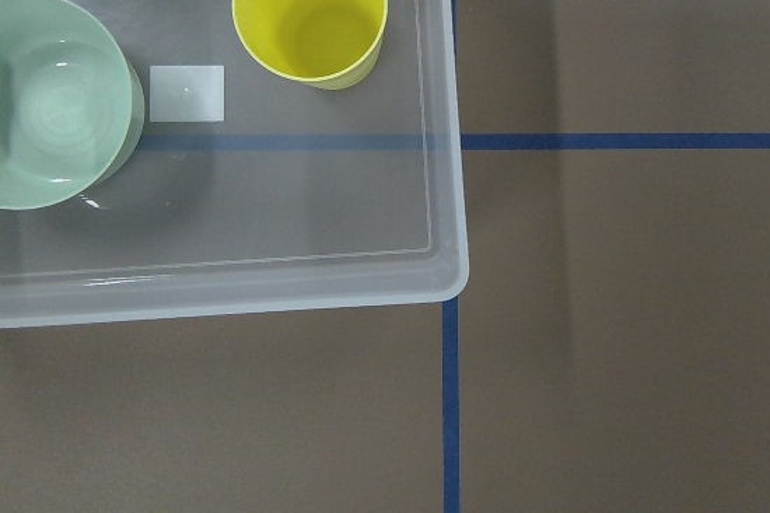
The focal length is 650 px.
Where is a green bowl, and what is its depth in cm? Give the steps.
Pixel: (70, 86)
Edges: (72, 3), (72, 195)
Size in pixels = 195 - 3 = 192 px
Real size ≈ 11.1 cm
Distance from the camera = focal length * real size / size in pixels = 650 * 11.1 / 192 = 37.6 cm
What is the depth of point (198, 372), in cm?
39.6
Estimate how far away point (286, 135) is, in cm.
40.5
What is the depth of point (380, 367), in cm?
40.1
